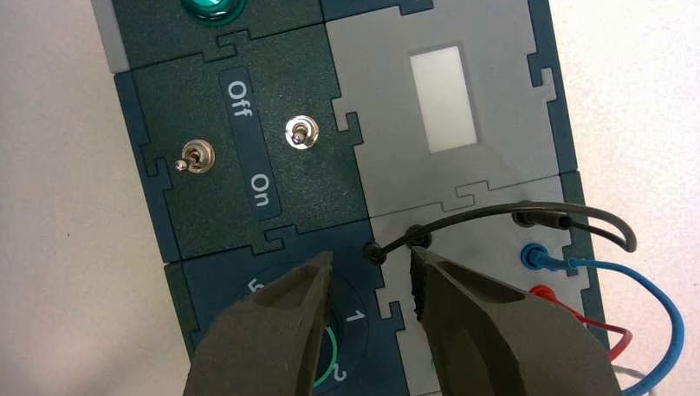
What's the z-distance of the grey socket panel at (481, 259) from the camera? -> about 0.19 m
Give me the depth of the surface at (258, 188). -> about 0.19 m
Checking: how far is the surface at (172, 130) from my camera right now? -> about 0.19 m
